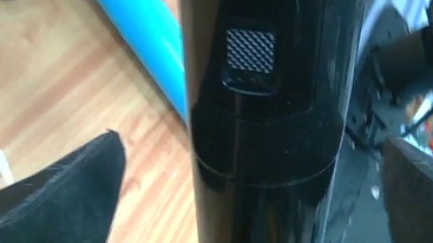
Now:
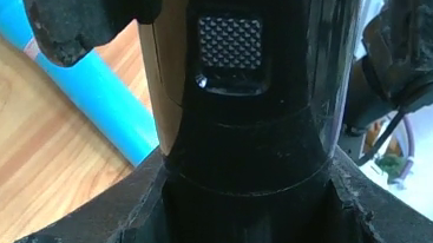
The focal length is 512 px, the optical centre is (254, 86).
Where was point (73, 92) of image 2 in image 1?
[121, 23]
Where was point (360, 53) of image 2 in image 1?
[417, 20]
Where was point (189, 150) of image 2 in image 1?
on the gripper
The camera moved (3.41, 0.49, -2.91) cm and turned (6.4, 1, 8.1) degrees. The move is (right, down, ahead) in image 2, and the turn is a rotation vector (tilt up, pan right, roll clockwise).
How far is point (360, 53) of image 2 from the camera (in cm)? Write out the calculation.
Match in image 1: (417, 20)
Lens distortion: small
Corrected for the turn = (417, 20) rotated by (-6.4, -1, -8.1) degrees = (399, 56)
Disparity in x = 399 - 360 = 39 px
Pixels from centre = 399 - 254 = 145 px
Depth = (focal length * move right - pixels from centre * move ahead) / disparity = (512 * 3.41 - 145 * (-2.91)) / 39 = (1745.92 - (-421.95)) / 39 = 2167.87 / 39 = 55.6 cm
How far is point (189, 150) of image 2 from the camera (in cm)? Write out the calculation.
Match in image 1: it moves with the camera, so can't triangulate
Depth ~ 9.3 cm
